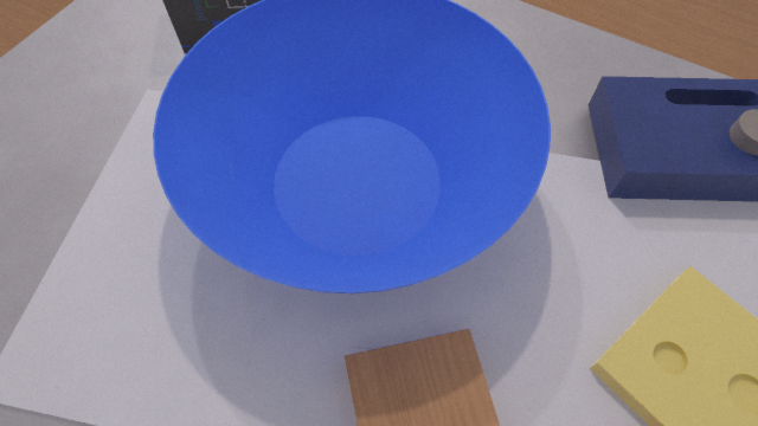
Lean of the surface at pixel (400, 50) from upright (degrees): 38°
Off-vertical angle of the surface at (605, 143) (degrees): 0°
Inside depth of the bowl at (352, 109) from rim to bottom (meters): 0.084 m
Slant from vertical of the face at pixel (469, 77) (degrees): 36°
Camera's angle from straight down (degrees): 30°
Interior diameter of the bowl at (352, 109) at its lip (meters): 0.251 m
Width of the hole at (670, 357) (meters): 0.021 m
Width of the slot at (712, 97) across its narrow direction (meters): 0.016 m
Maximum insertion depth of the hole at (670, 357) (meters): 0.005 m
